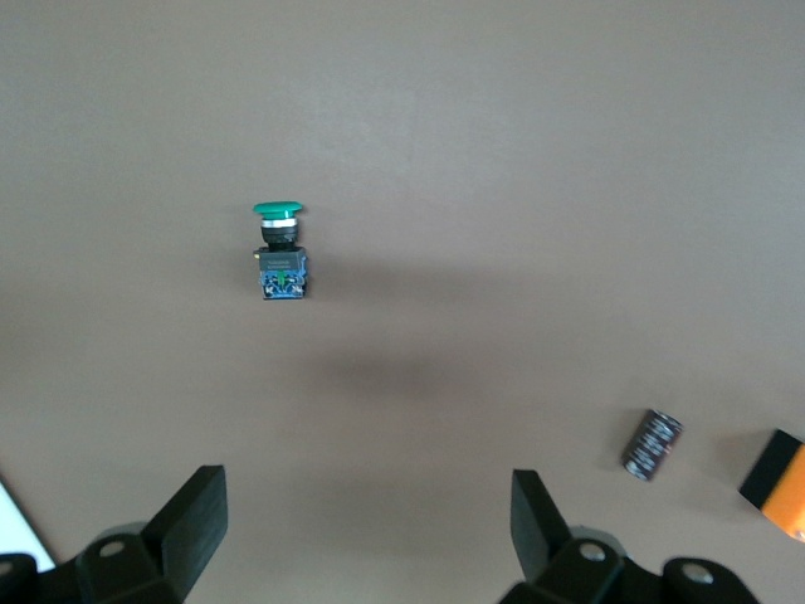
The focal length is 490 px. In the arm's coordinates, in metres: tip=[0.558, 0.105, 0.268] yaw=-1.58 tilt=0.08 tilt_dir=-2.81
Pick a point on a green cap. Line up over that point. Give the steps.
Green cap: pixel (274, 210)
Spot straight below the gripper: (382, 313)
Gap right in the image ≈ -0.082 m
Gap up in the image ≈ 0.090 m
Image right, in the arm's axes = (cos(yaw), sin(yaw)) = (cos(-1.58), sin(-1.58)) = (-0.009, -1.000)
Image up, in the arm's axes = (-sin(yaw), cos(yaw)) = (1.000, -0.009)
Move = gap right × image right + gap up × image up = -0.082 × (-0.009, -1.000) + 0.090 × (1.000, -0.009) = (0.091, 0.081) m
Goal = tip + move = (0.558, 0.105) + (0.091, 0.081) = (0.649, 0.186) m
Distance to move = √(0.091² + 0.081²) = 0.122 m
Already lined up (within 0.02 m)? 0.122 ≥ 0.02, so no
